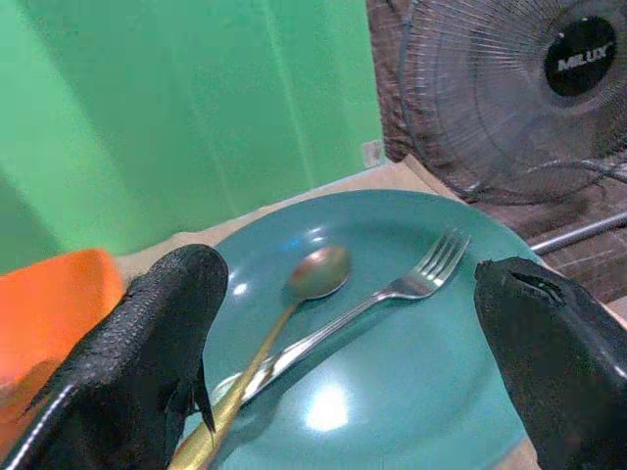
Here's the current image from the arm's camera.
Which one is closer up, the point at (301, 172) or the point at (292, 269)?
The point at (292, 269)
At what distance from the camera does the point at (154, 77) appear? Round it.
31 cm
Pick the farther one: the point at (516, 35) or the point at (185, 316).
The point at (516, 35)
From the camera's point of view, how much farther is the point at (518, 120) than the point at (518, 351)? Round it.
46 cm
